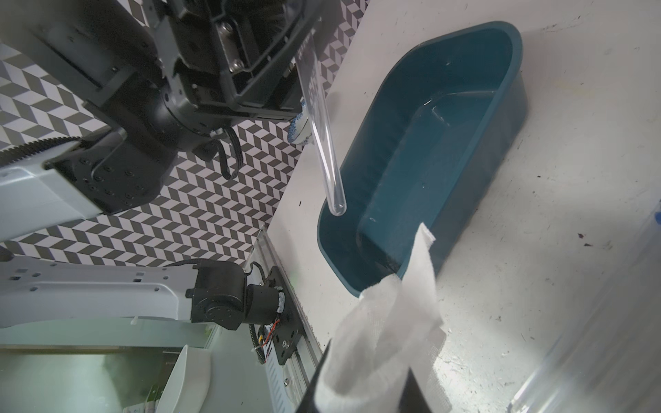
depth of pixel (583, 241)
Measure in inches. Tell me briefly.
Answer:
From the viewpoint of this photo, pixel (583, 241) is 6.1 inches away.
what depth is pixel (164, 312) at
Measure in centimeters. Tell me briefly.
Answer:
Relative to the camera, pixel (164, 312) sits at a depth of 32.2 centimeters.
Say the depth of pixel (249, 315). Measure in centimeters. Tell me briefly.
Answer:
The distance between the lens and pixel (249, 315) is 37.9 centimeters.
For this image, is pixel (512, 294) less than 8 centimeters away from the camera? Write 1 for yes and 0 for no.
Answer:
0
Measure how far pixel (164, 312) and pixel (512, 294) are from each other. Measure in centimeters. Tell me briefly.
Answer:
Pixel (164, 312) and pixel (512, 294) are 41.2 centimeters apart.
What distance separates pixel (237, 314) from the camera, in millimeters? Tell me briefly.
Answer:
The camera sees pixel (237, 314) at a depth of 356 millimeters.
